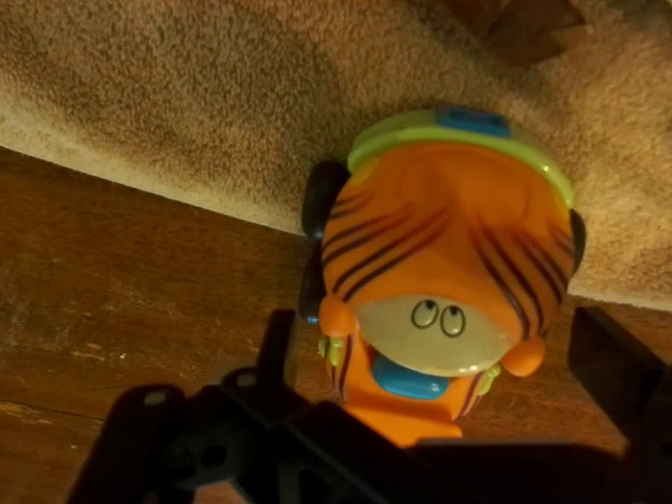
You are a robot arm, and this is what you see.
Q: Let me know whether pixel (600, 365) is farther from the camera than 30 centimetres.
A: no
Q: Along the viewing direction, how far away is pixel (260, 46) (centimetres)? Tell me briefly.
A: Pixel (260, 46) has a depth from the camera of 17.1 centimetres.
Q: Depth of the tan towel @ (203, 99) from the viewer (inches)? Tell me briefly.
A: The distance between the lens and the tan towel @ (203, 99) is 7.3 inches.
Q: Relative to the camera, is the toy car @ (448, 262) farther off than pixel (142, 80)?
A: no
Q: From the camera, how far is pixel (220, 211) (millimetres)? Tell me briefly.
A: The range from the camera to pixel (220, 211) is 216 millimetres.
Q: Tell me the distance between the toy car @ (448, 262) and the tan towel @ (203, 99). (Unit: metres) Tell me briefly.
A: As the crow flies, the toy car @ (448, 262) to the tan towel @ (203, 99) is 0.106 metres.
